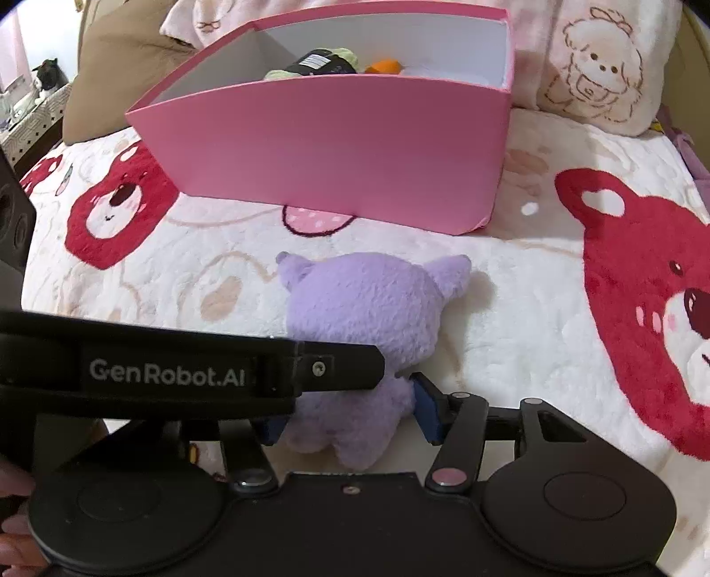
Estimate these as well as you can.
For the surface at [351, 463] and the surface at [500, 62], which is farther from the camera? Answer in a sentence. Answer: The more distant is the surface at [500, 62].
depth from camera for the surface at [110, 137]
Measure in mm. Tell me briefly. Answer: About 450 millimeters from the camera.
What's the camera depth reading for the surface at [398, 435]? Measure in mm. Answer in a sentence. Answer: I'd say 139 millimeters.
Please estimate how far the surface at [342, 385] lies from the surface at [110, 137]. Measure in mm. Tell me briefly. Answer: 679 millimeters
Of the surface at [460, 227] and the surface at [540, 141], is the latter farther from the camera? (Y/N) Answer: Y
